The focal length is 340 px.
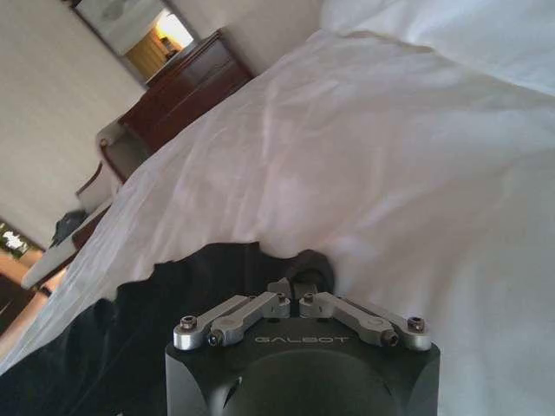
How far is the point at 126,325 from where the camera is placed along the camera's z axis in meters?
0.409

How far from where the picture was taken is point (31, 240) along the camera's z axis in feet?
12.895

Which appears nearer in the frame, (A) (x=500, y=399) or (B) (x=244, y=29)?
(A) (x=500, y=399)

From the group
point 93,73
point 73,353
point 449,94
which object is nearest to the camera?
point 449,94

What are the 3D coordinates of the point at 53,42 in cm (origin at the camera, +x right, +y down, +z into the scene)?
(-190.7, -147.9, 292.0)

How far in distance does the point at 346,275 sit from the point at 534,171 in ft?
0.469

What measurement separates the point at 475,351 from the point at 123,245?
0.674 meters

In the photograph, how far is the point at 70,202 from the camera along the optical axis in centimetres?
370.9

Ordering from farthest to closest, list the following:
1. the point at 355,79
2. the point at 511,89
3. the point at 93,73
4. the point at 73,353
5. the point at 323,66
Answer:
the point at 93,73 → the point at 323,66 → the point at 355,79 → the point at 73,353 → the point at 511,89

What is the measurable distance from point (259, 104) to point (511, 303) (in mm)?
785

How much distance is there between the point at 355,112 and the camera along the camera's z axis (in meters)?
0.445

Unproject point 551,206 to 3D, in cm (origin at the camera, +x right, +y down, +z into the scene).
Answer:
(16.1, -0.3, 19.4)

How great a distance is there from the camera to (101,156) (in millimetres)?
2720

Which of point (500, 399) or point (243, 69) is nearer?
point (500, 399)

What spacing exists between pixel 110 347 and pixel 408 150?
0.392 metres

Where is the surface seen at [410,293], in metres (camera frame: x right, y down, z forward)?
(0.087, 0.052, 0.214)

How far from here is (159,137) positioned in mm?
2937

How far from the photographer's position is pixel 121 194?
4.336 ft

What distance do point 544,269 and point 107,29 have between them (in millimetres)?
3483

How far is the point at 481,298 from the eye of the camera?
0.599 ft

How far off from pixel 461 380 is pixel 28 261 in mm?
5897

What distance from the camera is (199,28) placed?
9.569 ft

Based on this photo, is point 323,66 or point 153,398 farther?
point 323,66
